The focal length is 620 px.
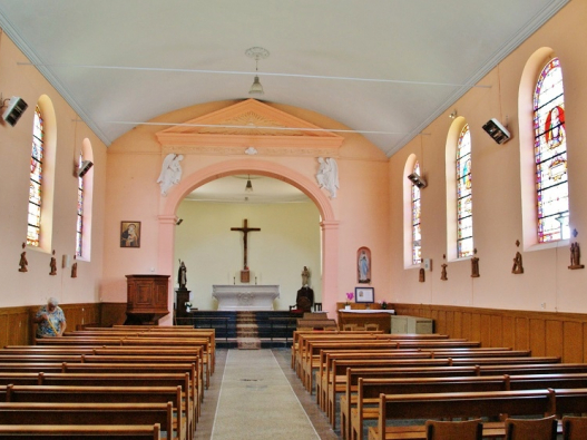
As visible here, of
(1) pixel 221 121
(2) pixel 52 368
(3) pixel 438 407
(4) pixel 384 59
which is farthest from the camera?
(1) pixel 221 121

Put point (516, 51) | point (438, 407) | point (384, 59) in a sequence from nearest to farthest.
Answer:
point (438, 407) → point (516, 51) → point (384, 59)

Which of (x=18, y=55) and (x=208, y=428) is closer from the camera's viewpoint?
(x=208, y=428)

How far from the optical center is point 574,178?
7.65 meters

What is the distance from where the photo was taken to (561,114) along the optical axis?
8234mm

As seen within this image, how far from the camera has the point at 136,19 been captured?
9821mm

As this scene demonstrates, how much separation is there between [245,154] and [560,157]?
29.1 ft

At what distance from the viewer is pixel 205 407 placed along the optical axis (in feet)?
25.2

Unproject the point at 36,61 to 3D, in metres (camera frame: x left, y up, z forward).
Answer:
(4.04, 2.49, 9.76)

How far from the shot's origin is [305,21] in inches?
410

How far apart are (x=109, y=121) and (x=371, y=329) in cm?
751

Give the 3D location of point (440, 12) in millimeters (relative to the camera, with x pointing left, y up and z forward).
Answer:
(-2149, 3027, 8984)

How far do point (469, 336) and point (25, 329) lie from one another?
23.9ft

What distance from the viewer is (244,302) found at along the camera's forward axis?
21.2m

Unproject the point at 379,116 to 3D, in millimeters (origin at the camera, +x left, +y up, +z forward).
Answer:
(-1962, 2367, 14073)

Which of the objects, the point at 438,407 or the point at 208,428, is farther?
the point at 208,428

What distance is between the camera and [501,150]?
961 cm

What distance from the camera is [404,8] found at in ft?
30.0

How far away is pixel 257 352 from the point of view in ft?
46.1

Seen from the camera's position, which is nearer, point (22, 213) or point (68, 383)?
point (68, 383)

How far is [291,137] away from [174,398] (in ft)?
38.3

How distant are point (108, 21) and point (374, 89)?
5518mm

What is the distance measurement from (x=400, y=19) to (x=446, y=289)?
17.1 feet
